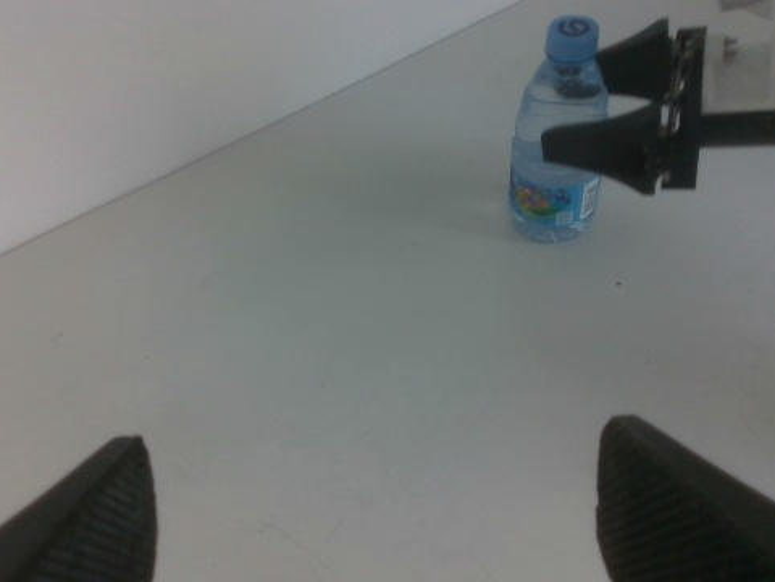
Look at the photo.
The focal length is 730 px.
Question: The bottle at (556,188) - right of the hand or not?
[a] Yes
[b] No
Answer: [a]

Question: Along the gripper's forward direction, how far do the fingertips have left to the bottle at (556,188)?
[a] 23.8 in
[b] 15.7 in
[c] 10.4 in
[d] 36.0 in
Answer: [b]

